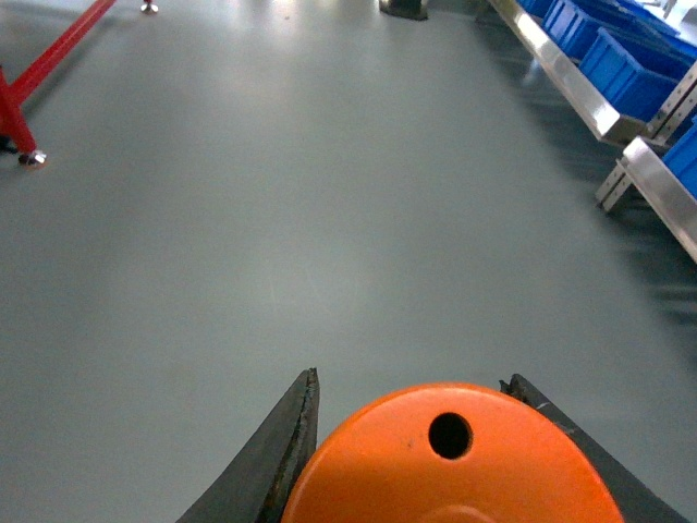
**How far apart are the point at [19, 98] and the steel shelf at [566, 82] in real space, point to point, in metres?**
Close to 2.099 m.

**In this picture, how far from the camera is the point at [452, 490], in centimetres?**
It's 6.1 cm away.

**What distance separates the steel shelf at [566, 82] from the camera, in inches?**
73.8 in from the camera.

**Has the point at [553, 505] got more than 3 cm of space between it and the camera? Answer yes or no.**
Yes.

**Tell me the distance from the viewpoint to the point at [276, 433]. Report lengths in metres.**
Its depth is about 0.074 m.

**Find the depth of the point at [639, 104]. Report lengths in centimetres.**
The depth is 165.0 cm.

